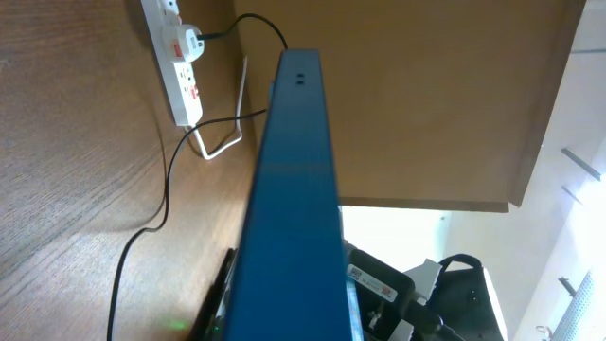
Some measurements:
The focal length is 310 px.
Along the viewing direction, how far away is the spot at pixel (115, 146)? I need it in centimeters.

36.7 cm

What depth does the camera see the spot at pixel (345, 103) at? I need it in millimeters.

857 mm

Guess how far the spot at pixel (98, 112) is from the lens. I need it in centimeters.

34.4 cm

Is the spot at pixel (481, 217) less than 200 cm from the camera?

nope

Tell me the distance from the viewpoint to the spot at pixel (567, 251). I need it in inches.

104.4 in

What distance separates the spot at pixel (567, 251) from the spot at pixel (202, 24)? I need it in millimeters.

3382 mm

